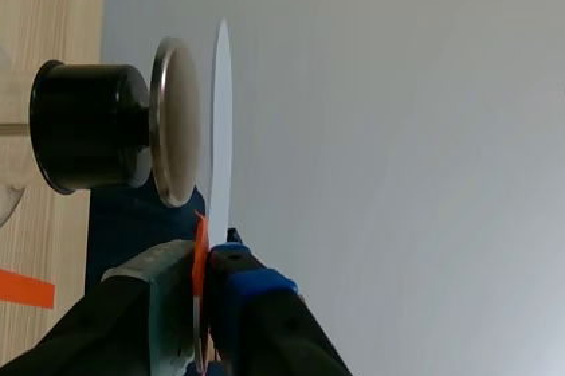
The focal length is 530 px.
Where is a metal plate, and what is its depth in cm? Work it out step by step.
Location: (175, 108)
Opposite edges: (174, 39), (174, 207)
Size in pixels = 207 − 39 = 168 px
Real size ≈ 4.6 cm
Distance = focal length × real size ÷ size in pixels = 530 × 4.6 ÷ 168 = 14.5 cm
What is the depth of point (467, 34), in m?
0.89
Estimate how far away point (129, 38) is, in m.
0.89
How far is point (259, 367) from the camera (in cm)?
9.5
